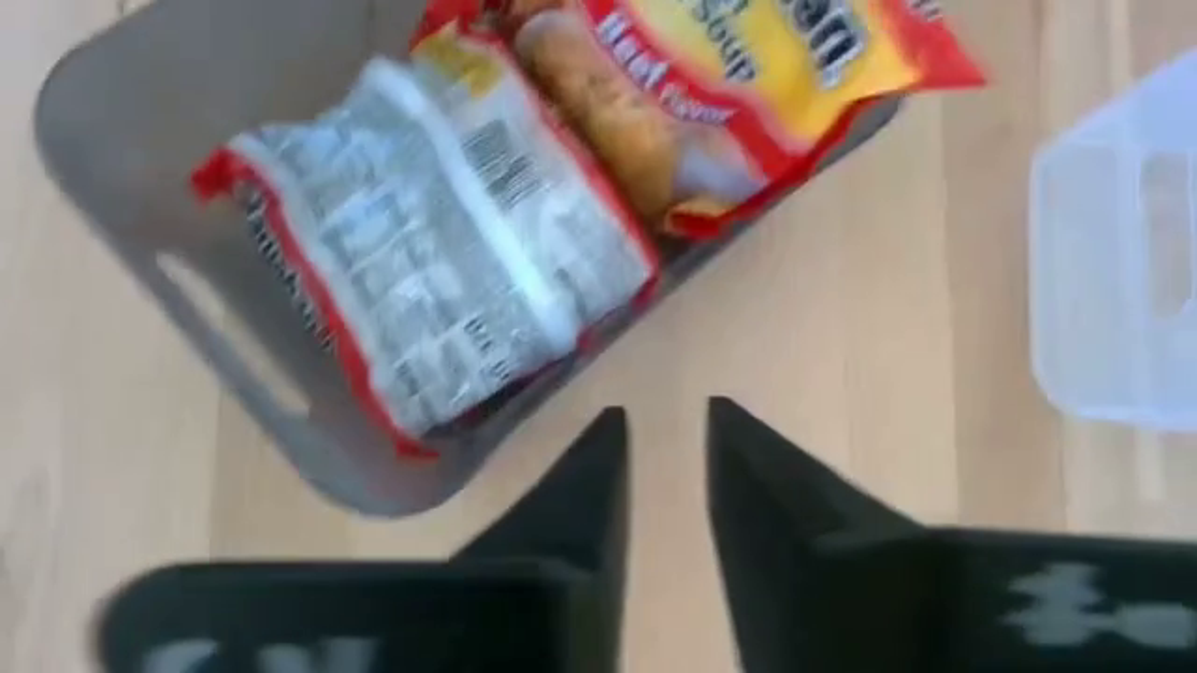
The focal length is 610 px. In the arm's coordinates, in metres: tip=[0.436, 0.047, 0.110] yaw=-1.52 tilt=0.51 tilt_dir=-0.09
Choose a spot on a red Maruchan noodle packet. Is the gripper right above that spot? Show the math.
Red Maruchan noodle packet: pixel (446, 232)
Going straight down, the gripper lands at: (604, 437)
Offset right in the image ≈ -0.053 m
Offset up in the image ≈ 0.063 m
Image right, in the arm's axes = (cos(yaw), sin(yaw)) = (cos(-1.52), sin(-1.52)) = (0.051, -0.999)
Image up, in the arm's axes = (-sin(yaw), cos(yaw)) = (0.999, 0.051)
Move = offset right × image right + offset up × image up = -0.053 × (0.051, -0.999) + 0.063 × (0.999, 0.051) = (0.060, 0.056) m
Goal = tip + move = (0.436, 0.047) + (0.060, 0.056) = (0.496, 0.103) m
Length of the move = √(0.060² + 0.056²) = 0.082 m
Lined up (within 0.02 m)? 0.082 ≥ 0.02, so no
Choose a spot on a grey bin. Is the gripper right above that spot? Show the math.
Grey bin: pixel (210, 66)
Going straight down, the gripper lands at: (604, 437)
Offset right in the image ≈ -0.146 m
Offset up in the image ≈ 0.132 m
Image right, in the arm's axes = (cos(yaw), sin(yaw)) = (cos(-1.52), sin(-1.52)) = (0.051, -0.999)
Image up, in the arm's axes = (-sin(yaw), cos(yaw)) = (0.999, 0.051)
Move = offset right × image right + offset up × image up = -0.146 × (0.051, -0.999) + 0.132 × (0.999, 0.051) = (0.124, 0.153) m
Goal = tip + move = (0.436, 0.047) + (0.124, 0.153) = (0.560, 0.200) m
Length of the move = √(0.124² + 0.153²) = 0.197 m
Lined up (within 0.02 m)? 0.197 ≥ 0.02, so no
